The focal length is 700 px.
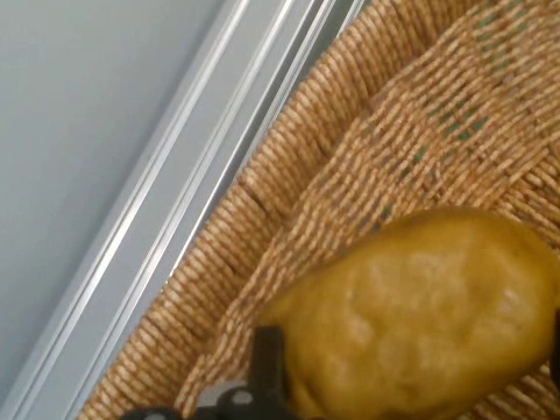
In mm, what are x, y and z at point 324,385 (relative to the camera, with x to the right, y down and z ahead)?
(10, 41, 162)

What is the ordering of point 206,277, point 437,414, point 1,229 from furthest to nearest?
point 1,229
point 206,277
point 437,414

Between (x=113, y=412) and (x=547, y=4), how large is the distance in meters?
0.179

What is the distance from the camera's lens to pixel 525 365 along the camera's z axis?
0.536 ft

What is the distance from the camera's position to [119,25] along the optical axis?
0.412 meters

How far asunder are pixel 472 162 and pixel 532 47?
41 mm

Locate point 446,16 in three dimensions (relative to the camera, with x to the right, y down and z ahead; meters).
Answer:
(0.050, -0.058, 0.215)

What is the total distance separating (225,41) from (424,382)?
337 millimetres

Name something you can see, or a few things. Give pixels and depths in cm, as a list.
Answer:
- yellow-brown potato (418, 319): 16.4 cm

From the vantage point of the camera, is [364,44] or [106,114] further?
[106,114]

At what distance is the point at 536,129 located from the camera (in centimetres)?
23.7

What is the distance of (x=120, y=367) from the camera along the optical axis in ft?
0.637

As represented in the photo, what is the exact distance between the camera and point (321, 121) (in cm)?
21.0

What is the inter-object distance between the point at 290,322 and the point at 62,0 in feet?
0.908

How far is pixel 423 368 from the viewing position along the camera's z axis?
16.0 cm

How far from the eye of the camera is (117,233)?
1.397 feet

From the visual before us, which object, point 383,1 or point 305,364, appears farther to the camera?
point 383,1

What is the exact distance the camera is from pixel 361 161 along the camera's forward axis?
0.742 feet
